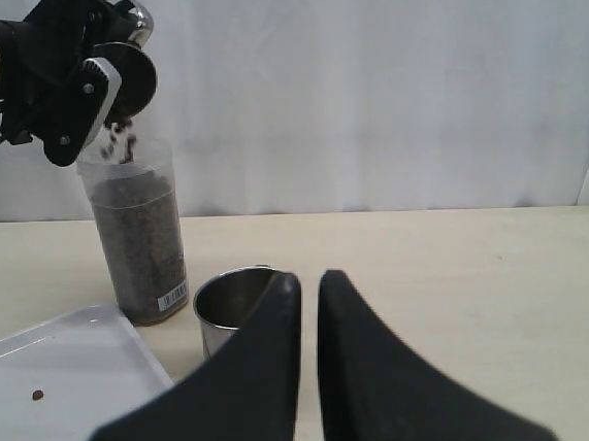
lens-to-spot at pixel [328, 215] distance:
72.0 centimeters.
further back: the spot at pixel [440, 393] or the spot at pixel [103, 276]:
The spot at pixel [103, 276].
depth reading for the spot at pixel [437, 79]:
62.2 centimeters.
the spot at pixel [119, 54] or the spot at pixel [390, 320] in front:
The spot at pixel [119, 54].
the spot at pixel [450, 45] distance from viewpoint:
60.1 centimeters.
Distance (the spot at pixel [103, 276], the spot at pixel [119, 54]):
33.3 centimeters.
